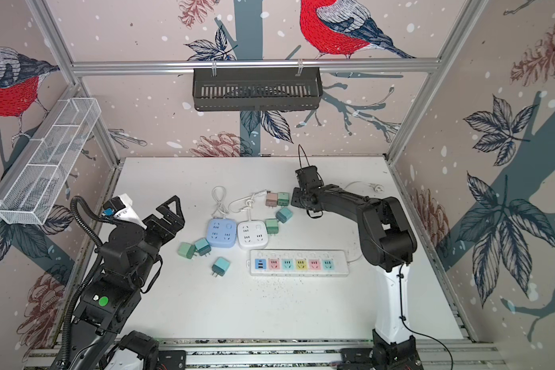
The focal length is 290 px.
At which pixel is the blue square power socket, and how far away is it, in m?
(221, 233), 0.970 m
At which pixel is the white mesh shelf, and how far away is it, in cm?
(50, 160), 80.4 cm
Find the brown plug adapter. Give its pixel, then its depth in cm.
(272, 198), 107.7 cm
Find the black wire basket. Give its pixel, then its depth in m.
(213, 89), 0.954 m
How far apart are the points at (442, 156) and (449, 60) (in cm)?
29.8
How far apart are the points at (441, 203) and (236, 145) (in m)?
0.774
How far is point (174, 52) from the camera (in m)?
0.939
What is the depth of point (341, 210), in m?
0.705
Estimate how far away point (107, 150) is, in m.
1.206
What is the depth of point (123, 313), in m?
0.483
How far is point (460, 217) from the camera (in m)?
0.869
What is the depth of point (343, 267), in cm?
89.8
